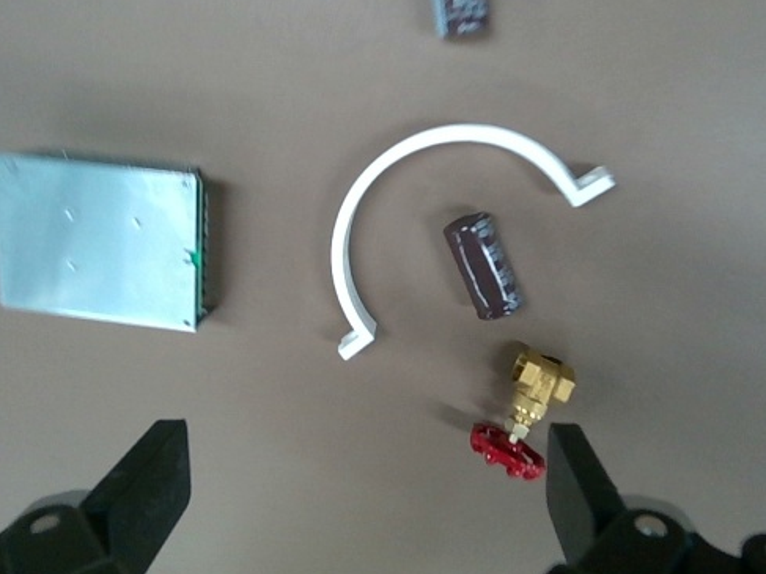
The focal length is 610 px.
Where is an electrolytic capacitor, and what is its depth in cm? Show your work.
Pixel: (472, 238)
Opposite edges: (464, 216), (503, 315)
Apparent size = √((503 − 464)² + (315 − 216)²) = 106 px
True size ≈ 6.5 cm
Distance = focal length × true size / apparent size = 610 × 6.5 / 106 = 37.4 cm
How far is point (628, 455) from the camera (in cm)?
41.5
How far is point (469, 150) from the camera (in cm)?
37.5
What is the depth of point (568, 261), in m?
0.387
